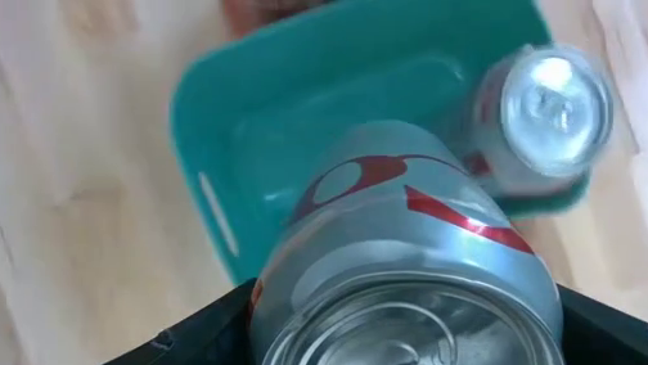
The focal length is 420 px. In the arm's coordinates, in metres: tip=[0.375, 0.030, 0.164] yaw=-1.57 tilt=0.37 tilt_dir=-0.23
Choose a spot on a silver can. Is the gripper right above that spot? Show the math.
Silver can: at (405, 323)
Spot straight below the gripper: (406, 301)
Offset right in the picture: about -0.009 m
Offset up in the picture: about 0.004 m
Picture right, in the arm's axes = (cos(yaw), sin(yaw)) = (cos(-1.57), sin(-1.57)) = (0.001, -1.000)
Picture up, in the arm's axes = (-sin(yaw), cos(yaw)) = (1.000, 0.001)
Move = offset right * picture right + offset up * picture up = -0.009 * (0.001, -1.000) + 0.004 * (1.000, 0.001) = (0.004, 0.009) m
New position = tip + move = (0.375, 0.030) + (0.004, 0.009) = (0.379, 0.039) m
Length of the move = sqrt(0.004^2 + 0.009^2) = 0.010 m
Lined up (within 0.02 m)? 0.010 < 0.02, so yes
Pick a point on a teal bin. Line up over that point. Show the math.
Teal bin: at (278, 117)
Spot straight below the gripper: (406, 301)
Offset right in the picture: about -0.054 m
Offset up in the picture: about 0.093 m
Picture right, in the arm's axes = (cos(yaw), sin(yaw)) = (cos(-1.57), sin(-1.57)) = (0.001, -1.000)
Picture up, in the arm's axes = (-sin(yaw), cos(yaw)) = (1.000, 0.001)
Move = offset right * picture right + offset up * picture up = -0.054 * (0.001, -1.000) + 0.093 * (1.000, 0.001) = (0.093, 0.054) m
New position = tip + move = (0.375, 0.030) + (0.093, 0.054) = (0.468, 0.084) m
Length of the move = sqrt(0.093^2 + 0.054^2) = 0.108 m
Lined up already (within 0.02 m)? 0.108 >= 0.02, so no
